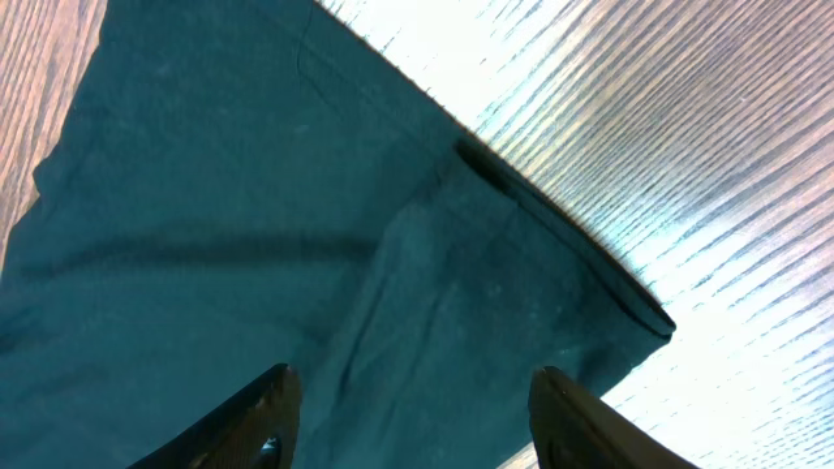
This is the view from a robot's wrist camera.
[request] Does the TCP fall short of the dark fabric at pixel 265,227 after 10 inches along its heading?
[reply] Nope.
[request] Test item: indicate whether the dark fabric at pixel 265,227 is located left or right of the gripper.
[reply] Left.
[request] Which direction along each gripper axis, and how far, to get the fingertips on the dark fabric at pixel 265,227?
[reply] Left: 3.2 inches, down: 0.8 inches, forward: 5.4 inches.
